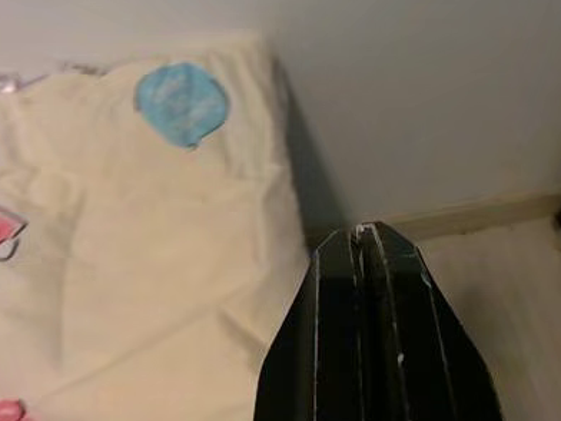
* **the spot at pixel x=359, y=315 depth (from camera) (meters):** 0.080
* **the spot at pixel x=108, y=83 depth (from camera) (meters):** 0.579
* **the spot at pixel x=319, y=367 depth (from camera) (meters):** 0.073
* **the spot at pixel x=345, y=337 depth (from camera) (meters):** 0.076
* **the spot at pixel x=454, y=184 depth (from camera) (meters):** 0.877
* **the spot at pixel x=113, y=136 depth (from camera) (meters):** 0.551
